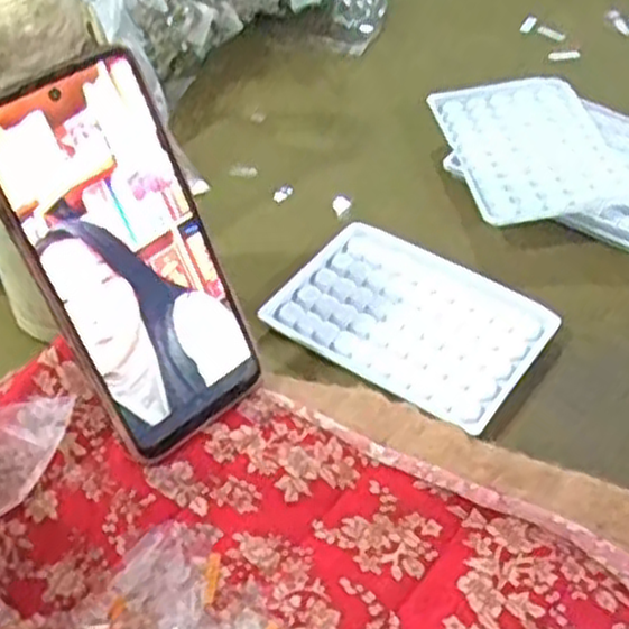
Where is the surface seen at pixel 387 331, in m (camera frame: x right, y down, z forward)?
(0.038, 0.009, 0.445)

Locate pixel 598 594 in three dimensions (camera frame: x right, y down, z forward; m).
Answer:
(0.114, 0.113, 0.343)

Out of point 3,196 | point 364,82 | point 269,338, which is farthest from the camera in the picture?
point 364,82

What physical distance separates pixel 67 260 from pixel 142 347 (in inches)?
1.99

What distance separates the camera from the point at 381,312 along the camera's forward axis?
456 mm

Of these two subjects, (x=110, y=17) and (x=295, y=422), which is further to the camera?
(x=110, y=17)

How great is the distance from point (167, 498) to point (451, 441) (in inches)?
5.11

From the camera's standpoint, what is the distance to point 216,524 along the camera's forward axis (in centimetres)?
36.7

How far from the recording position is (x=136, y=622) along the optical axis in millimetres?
333

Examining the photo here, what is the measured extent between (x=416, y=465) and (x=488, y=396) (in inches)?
2.50

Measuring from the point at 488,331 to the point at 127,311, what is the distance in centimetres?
19.0

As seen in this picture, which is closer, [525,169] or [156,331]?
[156,331]

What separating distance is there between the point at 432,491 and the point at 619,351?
14.7 centimetres

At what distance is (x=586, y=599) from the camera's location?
0.341 m

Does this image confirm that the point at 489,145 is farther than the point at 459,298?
Yes

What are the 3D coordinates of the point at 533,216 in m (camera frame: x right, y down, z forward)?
(0.127, -0.056, 0.502)

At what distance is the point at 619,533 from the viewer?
0.359m

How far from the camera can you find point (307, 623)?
1.095 ft

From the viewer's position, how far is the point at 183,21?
0.600m

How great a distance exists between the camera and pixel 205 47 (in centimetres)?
62.5

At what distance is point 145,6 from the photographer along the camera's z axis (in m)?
0.588

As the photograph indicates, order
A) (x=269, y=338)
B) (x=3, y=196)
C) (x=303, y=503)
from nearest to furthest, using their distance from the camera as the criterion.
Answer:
1. (x=3, y=196)
2. (x=303, y=503)
3. (x=269, y=338)

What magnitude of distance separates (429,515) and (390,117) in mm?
322
